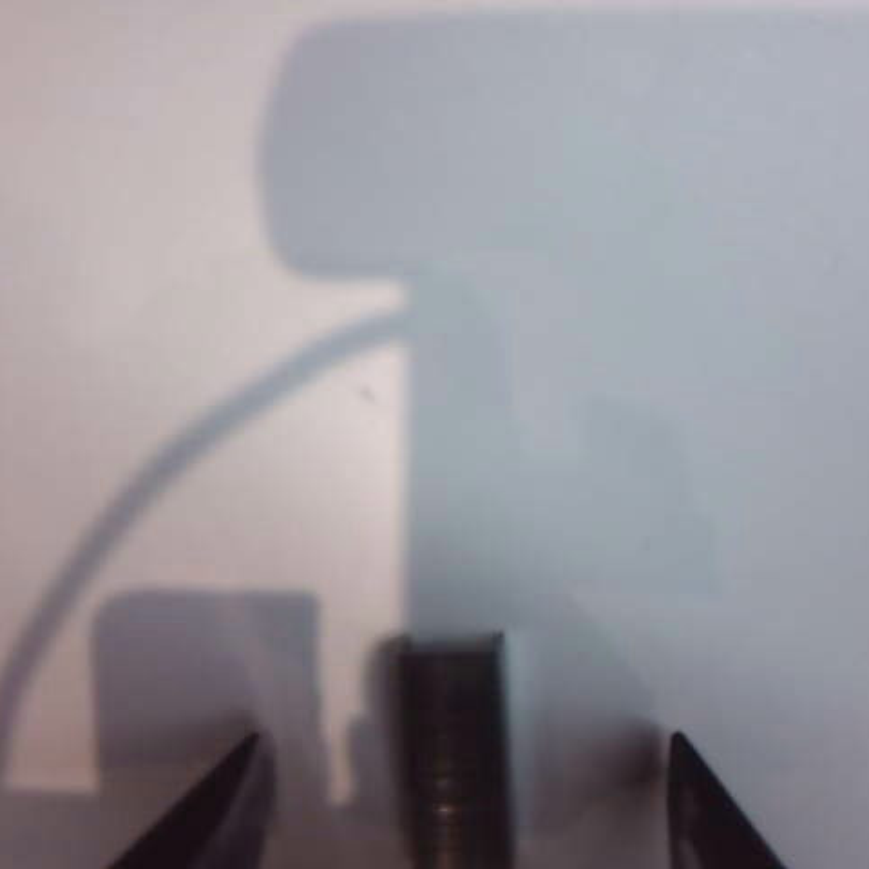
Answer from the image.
Along the camera's viewing axis, the staples at <453, 750> is 3.9in out.
